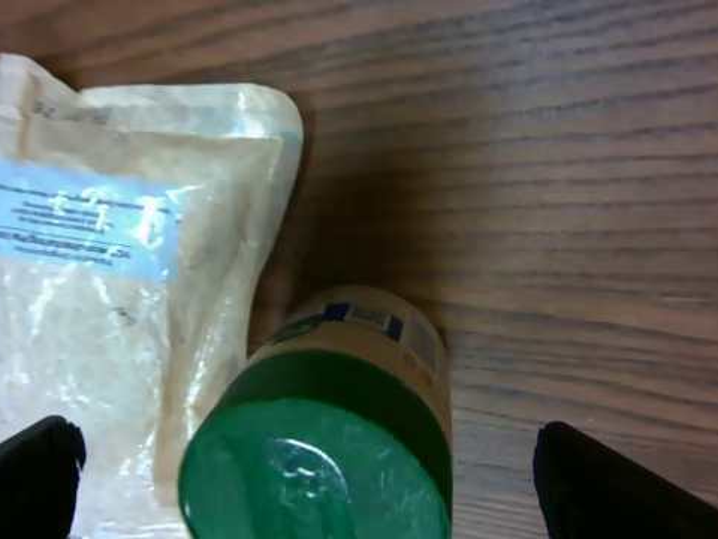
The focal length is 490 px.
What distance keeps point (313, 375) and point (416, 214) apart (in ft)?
0.265

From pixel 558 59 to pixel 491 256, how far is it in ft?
0.214

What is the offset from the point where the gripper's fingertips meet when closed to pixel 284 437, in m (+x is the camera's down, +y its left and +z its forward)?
(0.002, 0.008, 0.010)

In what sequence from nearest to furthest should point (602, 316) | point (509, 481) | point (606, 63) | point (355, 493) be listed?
point (355, 493) → point (606, 63) → point (602, 316) → point (509, 481)

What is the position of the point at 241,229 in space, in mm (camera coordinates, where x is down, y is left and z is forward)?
(-13, 40, 161)

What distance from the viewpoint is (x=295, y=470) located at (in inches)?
4.19

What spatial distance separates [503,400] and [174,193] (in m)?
0.140

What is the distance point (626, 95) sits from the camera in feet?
0.505

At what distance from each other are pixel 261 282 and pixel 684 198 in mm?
146

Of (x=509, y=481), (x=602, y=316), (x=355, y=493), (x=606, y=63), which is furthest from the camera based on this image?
(x=509, y=481)

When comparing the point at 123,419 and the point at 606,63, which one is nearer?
the point at 606,63

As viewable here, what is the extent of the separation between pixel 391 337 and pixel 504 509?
0.359 ft

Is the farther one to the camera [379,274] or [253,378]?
[379,274]

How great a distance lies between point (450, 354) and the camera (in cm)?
18.5

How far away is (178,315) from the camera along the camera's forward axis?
16.4cm

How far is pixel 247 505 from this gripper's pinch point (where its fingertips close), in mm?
32

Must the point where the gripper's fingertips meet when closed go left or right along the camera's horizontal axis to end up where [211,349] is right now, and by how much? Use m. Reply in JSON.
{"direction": "left", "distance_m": 0.044}

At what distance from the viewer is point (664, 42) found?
0.489ft

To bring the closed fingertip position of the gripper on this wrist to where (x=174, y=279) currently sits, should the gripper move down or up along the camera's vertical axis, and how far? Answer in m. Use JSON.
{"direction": "up", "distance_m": 0.031}

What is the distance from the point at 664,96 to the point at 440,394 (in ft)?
0.367

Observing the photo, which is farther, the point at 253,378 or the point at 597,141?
the point at 597,141

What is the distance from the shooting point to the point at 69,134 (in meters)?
0.157

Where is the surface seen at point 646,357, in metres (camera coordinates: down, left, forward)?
(0.030, -0.098, 0.174)

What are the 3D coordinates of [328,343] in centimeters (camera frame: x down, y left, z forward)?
(1.9, 0.8, 12.6)

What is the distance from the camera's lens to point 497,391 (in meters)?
0.186

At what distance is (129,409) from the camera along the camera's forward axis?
6.93 inches

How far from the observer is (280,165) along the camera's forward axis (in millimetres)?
159
